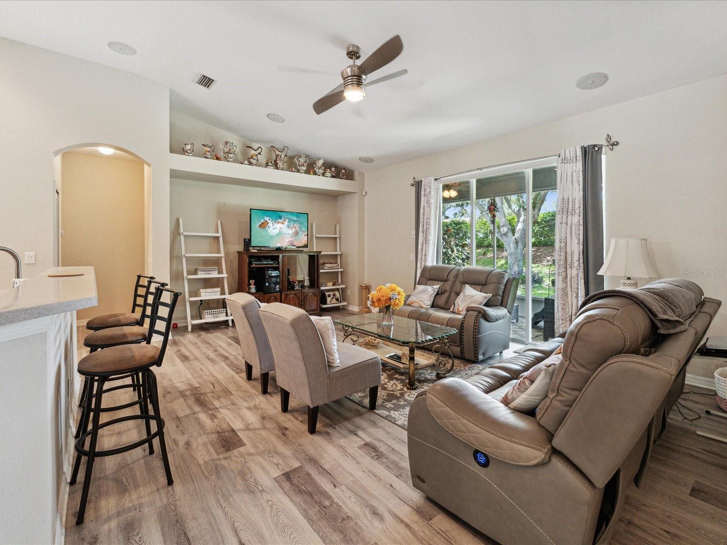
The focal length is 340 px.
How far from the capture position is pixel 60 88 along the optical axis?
12.8ft

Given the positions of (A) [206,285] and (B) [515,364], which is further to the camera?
(A) [206,285]

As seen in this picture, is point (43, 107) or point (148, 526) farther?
point (43, 107)

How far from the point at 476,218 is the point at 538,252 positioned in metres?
1.07

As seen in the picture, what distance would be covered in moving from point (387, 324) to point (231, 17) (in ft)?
10.5

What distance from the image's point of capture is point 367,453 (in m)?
2.19

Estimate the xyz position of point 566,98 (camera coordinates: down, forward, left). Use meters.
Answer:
(-1.85, 3.65, -2.17)

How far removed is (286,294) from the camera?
6172 millimetres

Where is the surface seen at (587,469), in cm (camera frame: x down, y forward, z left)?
(69, 120, -78)

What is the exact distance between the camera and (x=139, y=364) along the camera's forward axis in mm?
1819

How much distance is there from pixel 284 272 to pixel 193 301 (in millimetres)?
1566

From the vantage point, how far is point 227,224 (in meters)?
6.20

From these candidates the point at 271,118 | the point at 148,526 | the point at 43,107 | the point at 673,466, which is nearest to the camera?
the point at 148,526

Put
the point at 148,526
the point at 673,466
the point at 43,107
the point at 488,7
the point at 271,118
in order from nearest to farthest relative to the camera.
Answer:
the point at 148,526, the point at 673,466, the point at 488,7, the point at 43,107, the point at 271,118

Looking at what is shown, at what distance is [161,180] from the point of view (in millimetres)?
4676

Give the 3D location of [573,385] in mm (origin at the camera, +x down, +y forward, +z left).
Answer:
(412, 1246, -763)

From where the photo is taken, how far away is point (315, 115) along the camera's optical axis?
4.76 metres

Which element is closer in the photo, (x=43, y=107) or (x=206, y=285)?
(x=43, y=107)

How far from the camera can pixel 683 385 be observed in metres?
2.54

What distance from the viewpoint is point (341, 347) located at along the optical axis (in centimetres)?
291

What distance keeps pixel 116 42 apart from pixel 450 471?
4.91 m

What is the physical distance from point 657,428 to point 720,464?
0.50 m

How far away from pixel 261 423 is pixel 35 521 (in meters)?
1.47
